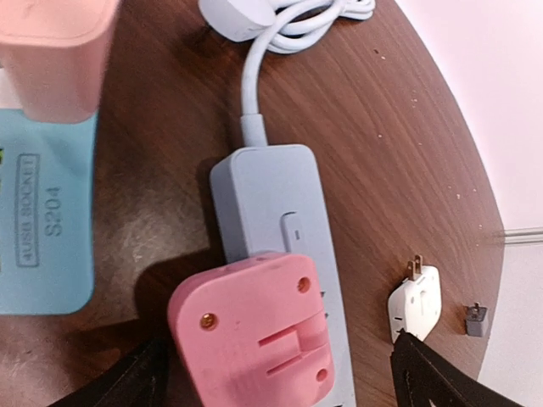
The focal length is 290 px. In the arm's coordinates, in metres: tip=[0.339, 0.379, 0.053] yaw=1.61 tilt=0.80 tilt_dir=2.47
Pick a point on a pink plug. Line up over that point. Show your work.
Pink plug: at (247, 331)
Where the gripper would land: (280, 355)
Gap right in the image ≈ -0.015 m
Gap up in the image ≈ 0.013 m
Image right, in the arm's axes = (cos(yaw), sin(yaw)) = (cos(1.61), sin(1.61)) = (-0.039, 0.999)
Image up, in the arm's axes = (-sin(yaw), cos(yaw)) = (-0.999, -0.039)
Move = gap right * image right + gap up * image up = -0.015 * (-0.039, 0.999) + 0.013 * (-0.999, -0.039) = (-0.012, -0.015) m
Target = tip + move = (0.339, 0.379) + (-0.012, -0.015) = (0.327, 0.364) m
Distance to move = sqrt((-0.012)^2 + (-0.015)^2) = 0.019 m
Lined up to begin with (within 0.02 m)? 0.019 < 0.02, so yes
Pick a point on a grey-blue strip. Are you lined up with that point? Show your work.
Grey-blue strip: at (262, 195)
Where the gripper would land: (280, 355)
Gap right in the image ≈ 0.001 m
Gap up in the image ≈ 0.059 m
Image right, in the arm's axes = (cos(yaw), sin(yaw)) = (cos(1.61), sin(1.61)) = (-0.039, 0.999)
Image up, in the arm's axes = (-sin(yaw), cos(yaw)) = (-0.999, -0.039)
Move = gap right * image right + gap up * image up = 0.001 * (-0.039, 0.999) + 0.059 * (-0.999, -0.039) = (-0.059, -0.001) m
Target = tip + move = (0.339, 0.379) + (-0.059, -0.001) = (0.280, 0.378) m
Distance to move = sqrt((-0.059)^2 + (-0.001)^2) = 0.059 m
Lined up (within 0.02 m)? 0.059 >= 0.02, so no
